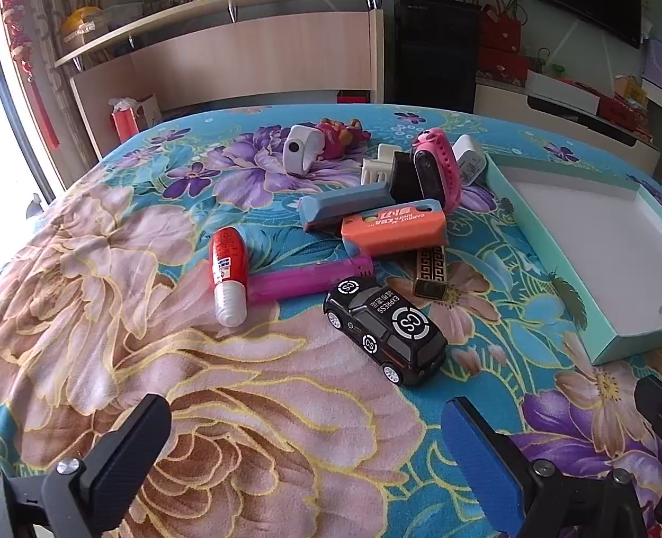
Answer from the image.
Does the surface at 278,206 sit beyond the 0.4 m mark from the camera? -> No
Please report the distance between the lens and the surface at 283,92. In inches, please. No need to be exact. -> 56 in
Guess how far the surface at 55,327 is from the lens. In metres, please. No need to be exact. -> 0.18 m
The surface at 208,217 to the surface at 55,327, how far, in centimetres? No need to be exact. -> 16 cm
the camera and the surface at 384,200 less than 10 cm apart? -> No
